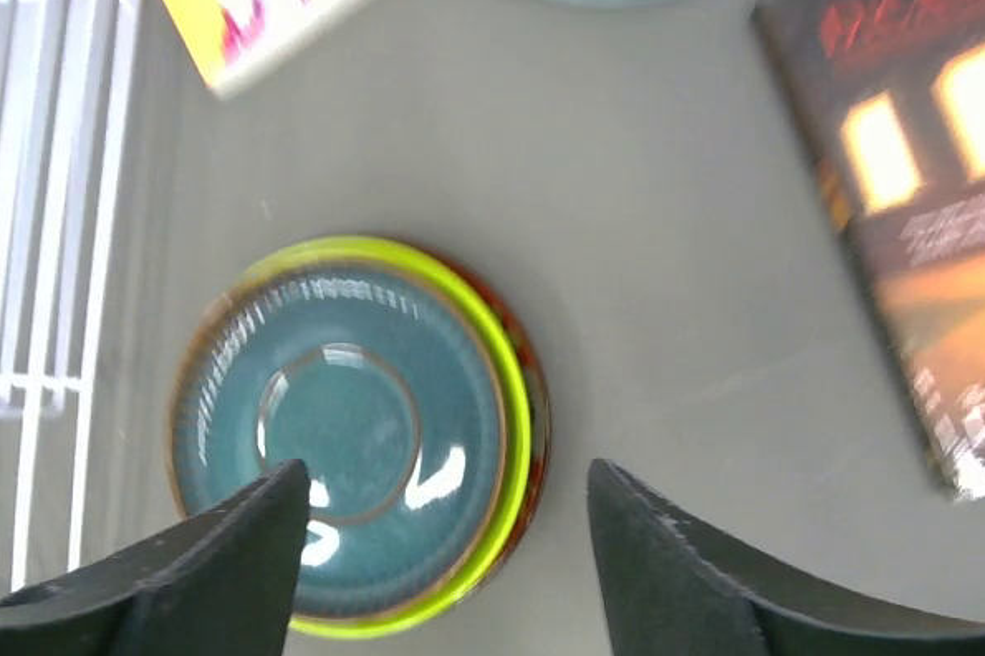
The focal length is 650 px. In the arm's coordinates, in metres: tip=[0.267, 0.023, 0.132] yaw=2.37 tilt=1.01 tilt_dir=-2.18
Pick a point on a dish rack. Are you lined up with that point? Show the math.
Dish rack: at (30, 55)
Spot straight below the gripper: (507, 468)
Gap right in the image ≈ -0.249 m
Gap up in the image ≈ 0.207 m
Image right, in the arm's axes = (cos(yaw), sin(yaw)) = (cos(2.37), sin(2.37)) = (-0.717, 0.697)
Image up, in the arm's axes = (-sin(yaw), cos(yaw)) = (-0.697, -0.717)
Move = gap right · image right + gap up · image up = -0.249 · (-0.717, 0.697) + 0.207 · (-0.697, -0.717) = (0.034, -0.322) m
Goal = tip + move = (0.267, 0.023) + (0.034, -0.322) = (0.301, -0.299) m
Length of the move = √(0.034² + (-0.322)²) = 0.324 m
Lined up (within 0.02 m)? 0.324 ≥ 0.02, so no
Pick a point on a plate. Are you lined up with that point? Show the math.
Plate: at (343, 366)
Spot straight below the gripper: (507, 468)
Gap right in the image ≈ -0.065 m
Gap up in the image ≈ 0.039 m
Image right, in the arm's axes = (cos(yaw), sin(yaw)) = (cos(2.37), sin(2.37)) = (-0.717, 0.697)
Image up, in the arm's axes = (-sin(yaw), cos(yaw)) = (-0.697, -0.717)
Move = gap right · image right + gap up · image up = -0.065 · (-0.717, 0.697) + 0.039 · (-0.697, -0.717) = (0.019, -0.073) m
Goal = tip + move = (0.267, 0.023) + (0.019, -0.073) = (0.286, -0.050) m
Length of the move = √(0.019² + (-0.073)²) = 0.075 m
Lined up (within 0.02 m)? 0.075 ≥ 0.02, so no
